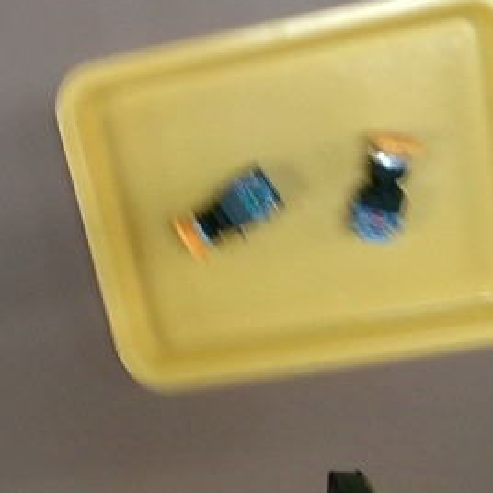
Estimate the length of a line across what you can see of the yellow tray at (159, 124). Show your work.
Actual span ~ 26.4 cm
Edge pixels: (280, 21), (353, 363)
Span in pixels = sqrt((353 - 280)**2 + (363 - 21)**2) = 350 px
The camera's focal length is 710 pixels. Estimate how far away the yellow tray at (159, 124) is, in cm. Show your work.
Depth = focal length * actual span / span in pixels = 710 * 26.4 / 350 = 53.6 cm
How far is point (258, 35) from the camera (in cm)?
50.2
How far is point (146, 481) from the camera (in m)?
0.647
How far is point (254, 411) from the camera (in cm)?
61.1
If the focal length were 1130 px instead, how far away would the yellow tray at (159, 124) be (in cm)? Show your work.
Depth = focal length * actual span / span in pixels = 1130 * 26.4 / 350 = 85.2 cm
